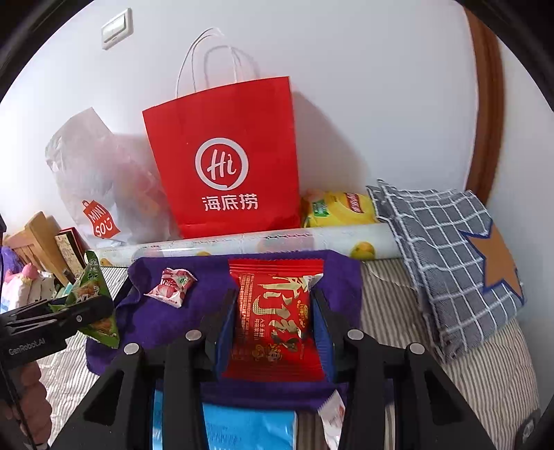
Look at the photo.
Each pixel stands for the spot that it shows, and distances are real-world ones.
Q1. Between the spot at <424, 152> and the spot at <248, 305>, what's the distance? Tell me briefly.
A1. Around 47.3 centimeters.

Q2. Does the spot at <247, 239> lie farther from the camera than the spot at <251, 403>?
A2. yep

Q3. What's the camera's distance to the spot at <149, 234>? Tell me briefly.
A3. Approximately 36.5 centimeters.

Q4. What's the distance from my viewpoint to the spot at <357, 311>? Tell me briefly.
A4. Roughly 22.5 centimeters from the viewpoint.

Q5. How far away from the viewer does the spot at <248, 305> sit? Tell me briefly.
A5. Around 10.4 centimeters.

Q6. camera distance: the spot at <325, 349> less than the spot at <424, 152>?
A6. yep

